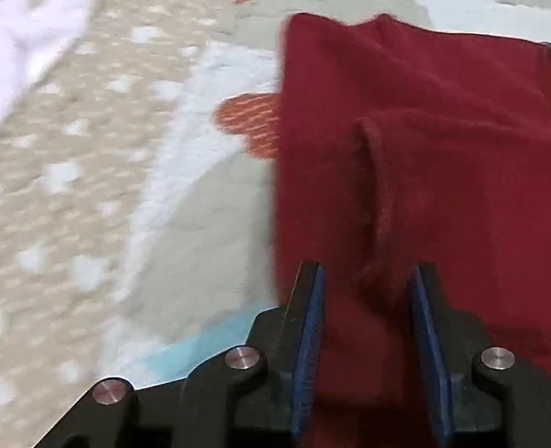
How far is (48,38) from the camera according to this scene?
220mm

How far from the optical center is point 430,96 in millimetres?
165

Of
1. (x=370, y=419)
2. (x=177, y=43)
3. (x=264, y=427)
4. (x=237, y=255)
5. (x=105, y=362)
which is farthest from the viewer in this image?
(x=177, y=43)

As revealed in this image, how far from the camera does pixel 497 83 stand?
19.2cm

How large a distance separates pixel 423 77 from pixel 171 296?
13.3cm

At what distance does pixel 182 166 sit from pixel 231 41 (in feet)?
0.279

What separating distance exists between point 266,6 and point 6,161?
17.1cm

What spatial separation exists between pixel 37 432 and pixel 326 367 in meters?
0.107

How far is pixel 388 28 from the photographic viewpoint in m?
0.194

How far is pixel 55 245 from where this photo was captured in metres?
0.162

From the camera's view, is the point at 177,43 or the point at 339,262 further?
the point at 177,43

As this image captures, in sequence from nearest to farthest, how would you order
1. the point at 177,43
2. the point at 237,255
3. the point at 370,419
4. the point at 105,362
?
the point at 370,419 → the point at 105,362 → the point at 237,255 → the point at 177,43

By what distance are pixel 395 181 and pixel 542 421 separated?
0.314ft

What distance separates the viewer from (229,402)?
7.4 centimetres

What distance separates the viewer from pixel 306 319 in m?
0.097

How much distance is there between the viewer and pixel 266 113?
0.658 ft

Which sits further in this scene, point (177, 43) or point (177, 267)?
point (177, 43)

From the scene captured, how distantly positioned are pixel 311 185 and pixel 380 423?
8.2 centimetres

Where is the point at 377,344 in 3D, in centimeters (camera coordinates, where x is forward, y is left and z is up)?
(12.8, -3.0, -3.7)

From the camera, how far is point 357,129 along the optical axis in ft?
0.502

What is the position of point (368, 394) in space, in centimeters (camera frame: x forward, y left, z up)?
(12.2, -2.6, -5.2)

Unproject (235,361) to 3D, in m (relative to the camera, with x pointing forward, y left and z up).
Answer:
(0.082, 0.008, -0.026)
